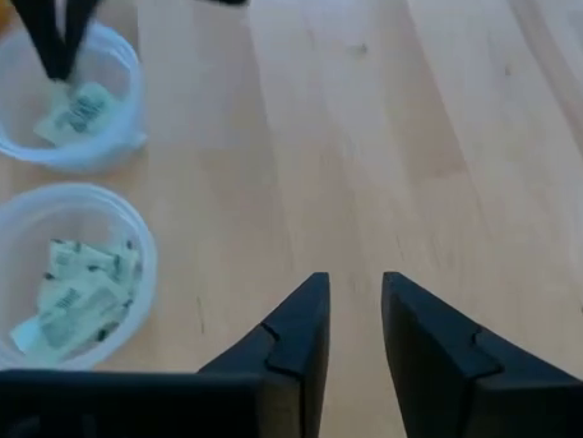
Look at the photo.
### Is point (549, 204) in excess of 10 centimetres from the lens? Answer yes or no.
Yes

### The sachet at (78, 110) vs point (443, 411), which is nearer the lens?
Point (443, 411)

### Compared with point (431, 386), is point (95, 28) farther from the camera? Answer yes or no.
Yes

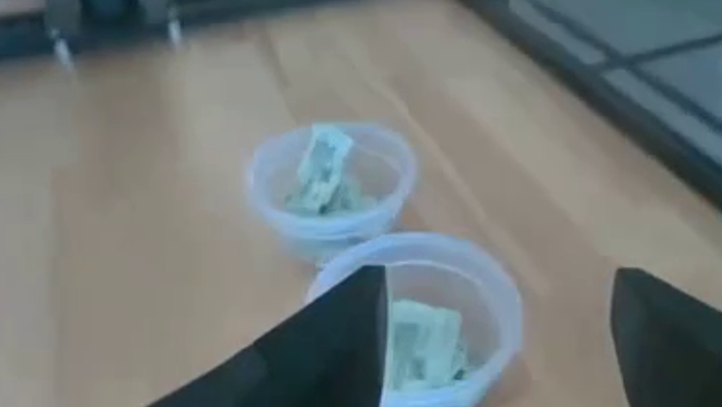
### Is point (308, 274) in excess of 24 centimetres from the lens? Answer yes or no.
Yes

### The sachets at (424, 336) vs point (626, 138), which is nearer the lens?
The sachets at (424, 336)

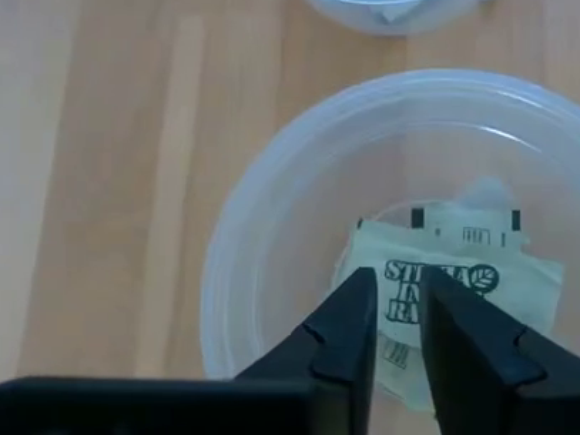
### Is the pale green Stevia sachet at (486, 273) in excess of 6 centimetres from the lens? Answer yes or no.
Yes

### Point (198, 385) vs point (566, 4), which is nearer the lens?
Point (198, 385)

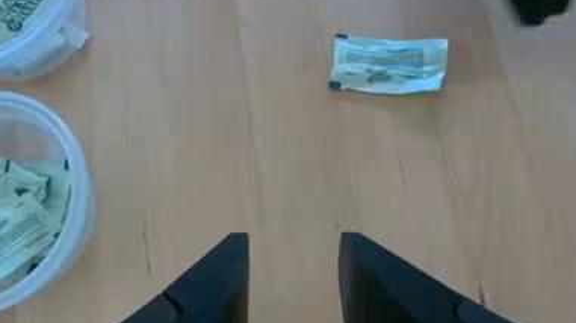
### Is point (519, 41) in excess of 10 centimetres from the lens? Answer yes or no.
Yes

